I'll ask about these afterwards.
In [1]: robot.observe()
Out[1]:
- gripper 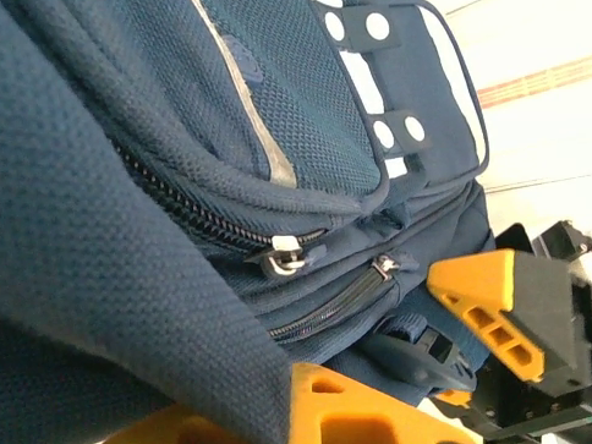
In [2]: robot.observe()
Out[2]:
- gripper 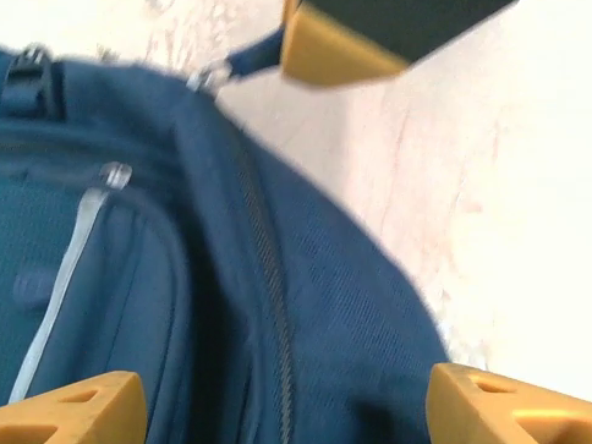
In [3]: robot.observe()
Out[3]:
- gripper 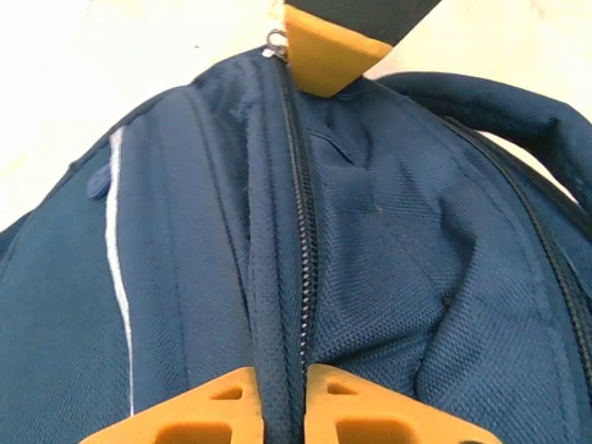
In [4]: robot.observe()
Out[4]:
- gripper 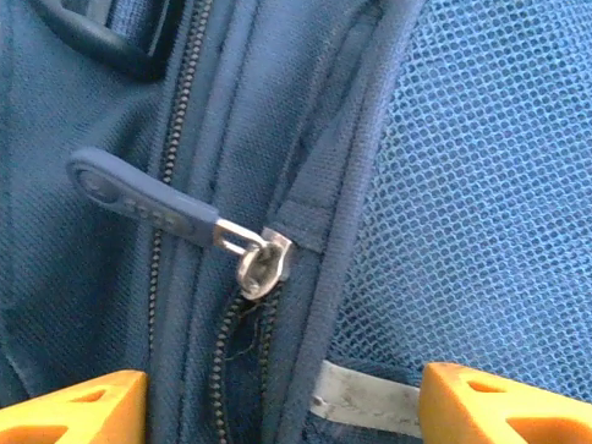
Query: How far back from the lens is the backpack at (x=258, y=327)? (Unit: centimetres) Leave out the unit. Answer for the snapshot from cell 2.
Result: 10.8
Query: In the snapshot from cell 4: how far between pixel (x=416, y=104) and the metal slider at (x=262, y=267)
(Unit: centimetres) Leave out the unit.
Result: 4.3
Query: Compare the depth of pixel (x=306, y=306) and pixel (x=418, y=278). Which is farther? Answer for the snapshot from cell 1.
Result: pixel (x=418, y=278)
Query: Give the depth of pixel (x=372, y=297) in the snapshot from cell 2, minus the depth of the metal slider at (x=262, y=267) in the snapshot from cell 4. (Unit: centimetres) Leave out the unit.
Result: 3.1
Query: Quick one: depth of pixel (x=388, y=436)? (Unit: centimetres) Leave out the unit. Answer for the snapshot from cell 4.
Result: 9.5
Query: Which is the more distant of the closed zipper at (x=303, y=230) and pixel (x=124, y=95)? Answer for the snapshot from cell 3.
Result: pixel (x=124, y=95)
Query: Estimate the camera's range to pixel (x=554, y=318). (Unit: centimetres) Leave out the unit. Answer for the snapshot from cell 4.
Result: 10.4
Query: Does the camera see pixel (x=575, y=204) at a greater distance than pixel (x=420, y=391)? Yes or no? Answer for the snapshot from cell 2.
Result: Yes
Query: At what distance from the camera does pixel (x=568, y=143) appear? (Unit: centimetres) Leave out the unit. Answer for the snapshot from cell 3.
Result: 14.5
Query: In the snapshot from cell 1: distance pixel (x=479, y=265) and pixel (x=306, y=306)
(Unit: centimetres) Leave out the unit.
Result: 9.8
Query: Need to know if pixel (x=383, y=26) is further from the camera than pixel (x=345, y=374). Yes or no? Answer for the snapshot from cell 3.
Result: Yes
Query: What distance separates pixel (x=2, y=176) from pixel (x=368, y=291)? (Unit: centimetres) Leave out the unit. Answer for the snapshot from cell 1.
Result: 13.3
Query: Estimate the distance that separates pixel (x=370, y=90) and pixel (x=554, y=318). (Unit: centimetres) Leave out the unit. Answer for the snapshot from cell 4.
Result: 6.3
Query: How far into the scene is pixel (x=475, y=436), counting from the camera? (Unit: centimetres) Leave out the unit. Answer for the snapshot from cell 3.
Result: 6.6
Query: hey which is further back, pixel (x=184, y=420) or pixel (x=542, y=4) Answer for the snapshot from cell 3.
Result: pixel (x=542, y=4)
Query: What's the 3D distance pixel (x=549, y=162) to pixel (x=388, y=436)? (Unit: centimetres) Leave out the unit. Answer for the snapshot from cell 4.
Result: 6.6
